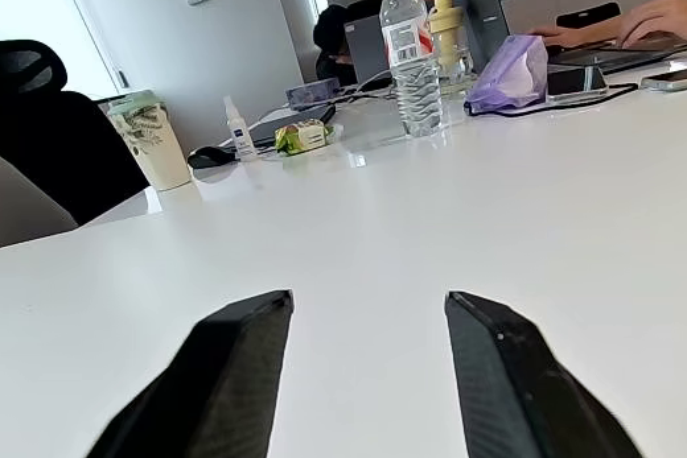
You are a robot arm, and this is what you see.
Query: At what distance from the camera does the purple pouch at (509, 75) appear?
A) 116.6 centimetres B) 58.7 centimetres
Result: B
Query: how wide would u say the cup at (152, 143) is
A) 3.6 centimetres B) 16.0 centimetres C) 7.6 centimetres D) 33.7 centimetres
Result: C
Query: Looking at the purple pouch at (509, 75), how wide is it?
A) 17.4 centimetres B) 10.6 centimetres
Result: B
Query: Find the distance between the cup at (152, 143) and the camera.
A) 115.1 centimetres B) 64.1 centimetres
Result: B
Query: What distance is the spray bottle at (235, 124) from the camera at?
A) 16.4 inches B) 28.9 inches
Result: B
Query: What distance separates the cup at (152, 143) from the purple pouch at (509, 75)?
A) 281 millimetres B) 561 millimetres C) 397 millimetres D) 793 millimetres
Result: B
